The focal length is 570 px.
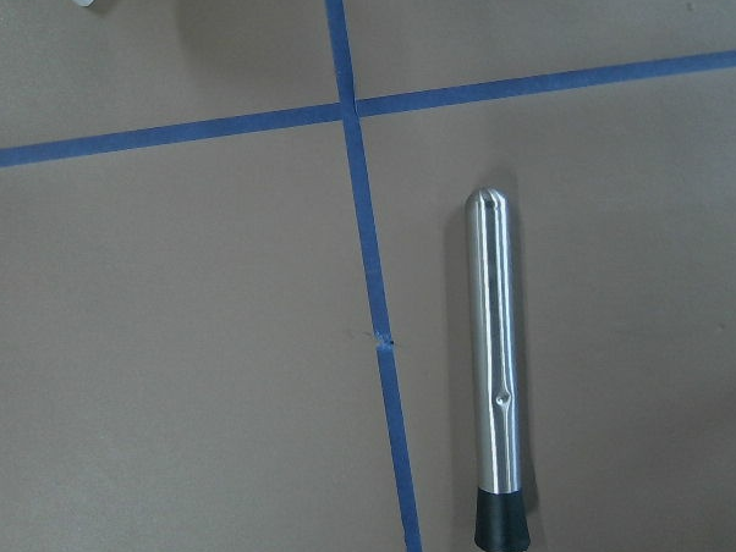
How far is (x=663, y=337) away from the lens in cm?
34.4

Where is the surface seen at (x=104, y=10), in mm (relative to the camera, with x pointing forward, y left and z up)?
(316, 145, 147)

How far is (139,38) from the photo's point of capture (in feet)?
1.044

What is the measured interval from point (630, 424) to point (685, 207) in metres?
0.136

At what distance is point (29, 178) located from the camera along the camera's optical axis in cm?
32.1

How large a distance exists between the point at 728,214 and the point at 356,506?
286 millimetres

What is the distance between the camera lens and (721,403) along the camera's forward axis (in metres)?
0.349

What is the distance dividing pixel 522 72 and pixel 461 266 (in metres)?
0.117

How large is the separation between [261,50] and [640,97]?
22.1cm

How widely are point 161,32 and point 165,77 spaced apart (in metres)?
0.025

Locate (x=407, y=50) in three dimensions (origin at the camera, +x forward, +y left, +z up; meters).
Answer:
(0.326, -0.023, 0.128)

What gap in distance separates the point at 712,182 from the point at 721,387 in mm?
126

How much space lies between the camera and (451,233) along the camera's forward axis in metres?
0.334

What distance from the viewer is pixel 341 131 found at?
0.327m

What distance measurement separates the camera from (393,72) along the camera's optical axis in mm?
326

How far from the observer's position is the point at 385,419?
0.340 metres

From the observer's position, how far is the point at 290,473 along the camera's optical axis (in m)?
0.339

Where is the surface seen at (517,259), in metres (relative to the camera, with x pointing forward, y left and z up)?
(0.337, -0.089, 0.010)
